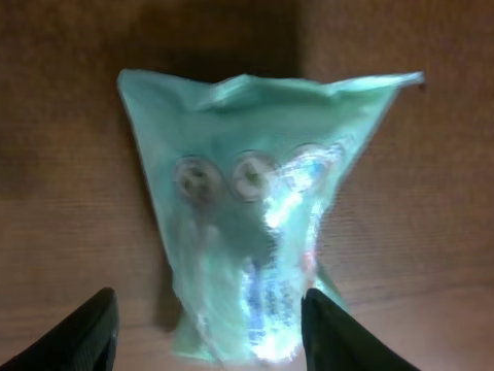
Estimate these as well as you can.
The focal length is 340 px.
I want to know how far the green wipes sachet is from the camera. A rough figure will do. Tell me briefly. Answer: Roughly 4 in from the viewpoint.
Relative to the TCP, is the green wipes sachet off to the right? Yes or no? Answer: yes
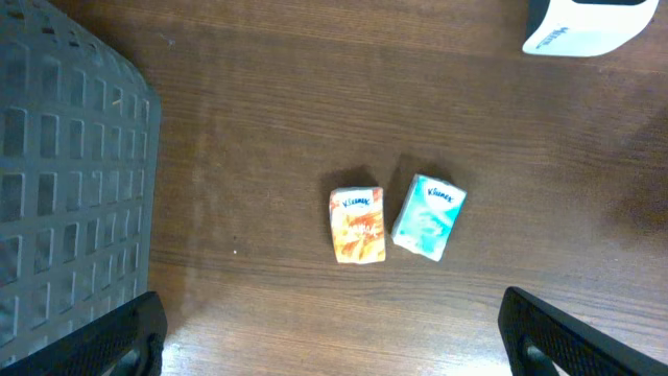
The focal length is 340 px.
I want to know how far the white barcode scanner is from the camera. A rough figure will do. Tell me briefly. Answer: Roughly 12 in from the viewpoint.
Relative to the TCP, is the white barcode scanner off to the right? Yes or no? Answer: yes
